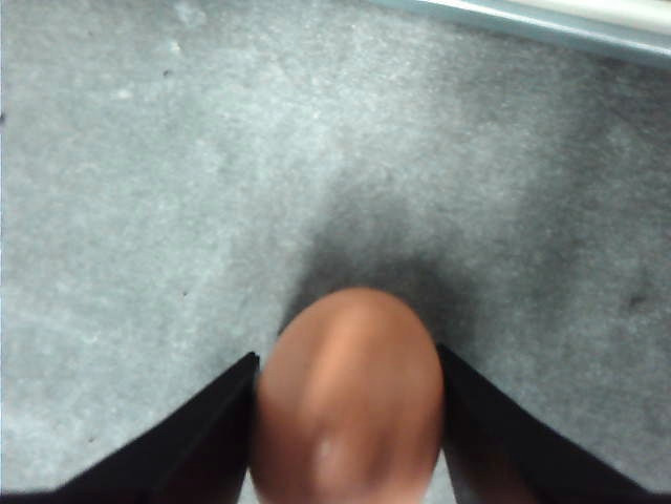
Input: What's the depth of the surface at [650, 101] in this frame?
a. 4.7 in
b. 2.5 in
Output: a
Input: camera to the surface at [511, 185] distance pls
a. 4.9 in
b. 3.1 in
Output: a
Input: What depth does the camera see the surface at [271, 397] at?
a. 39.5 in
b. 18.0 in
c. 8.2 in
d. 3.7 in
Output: d
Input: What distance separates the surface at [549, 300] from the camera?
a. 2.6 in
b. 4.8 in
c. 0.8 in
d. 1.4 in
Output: b
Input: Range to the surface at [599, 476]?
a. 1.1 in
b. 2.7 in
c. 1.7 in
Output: b
